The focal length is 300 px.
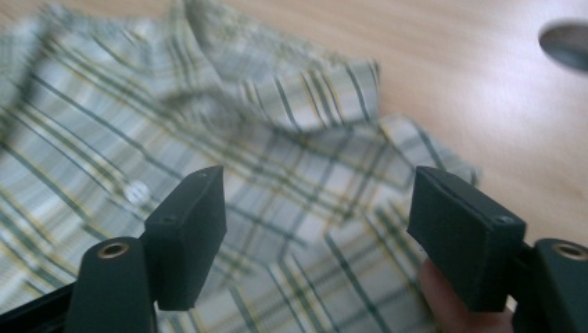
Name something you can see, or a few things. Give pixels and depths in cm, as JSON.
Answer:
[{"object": "white button", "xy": [137, 192], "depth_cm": 14.8}]

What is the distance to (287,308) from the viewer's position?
0.116 m

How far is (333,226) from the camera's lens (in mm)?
133

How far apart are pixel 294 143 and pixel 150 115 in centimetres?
8.7

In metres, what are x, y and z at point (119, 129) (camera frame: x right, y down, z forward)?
(-0.098, -0.020, 0.169)

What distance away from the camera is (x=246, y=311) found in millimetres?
115

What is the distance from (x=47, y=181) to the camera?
0.154 m

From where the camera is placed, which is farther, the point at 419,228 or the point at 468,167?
the point at 468,167

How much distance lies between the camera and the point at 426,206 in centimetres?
8.5

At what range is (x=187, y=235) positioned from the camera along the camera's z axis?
0.223ft

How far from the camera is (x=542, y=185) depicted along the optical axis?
0.449 feet

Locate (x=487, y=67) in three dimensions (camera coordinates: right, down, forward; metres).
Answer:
(0.114, -0.058, 0.176)

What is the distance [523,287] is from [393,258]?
5.0 centimetres

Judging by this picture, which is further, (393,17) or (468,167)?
(393,17)

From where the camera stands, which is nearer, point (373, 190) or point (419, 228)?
point (419, 228)

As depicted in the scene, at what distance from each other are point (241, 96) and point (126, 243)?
0.102m

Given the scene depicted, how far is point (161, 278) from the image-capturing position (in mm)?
66

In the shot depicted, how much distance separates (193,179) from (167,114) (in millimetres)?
102
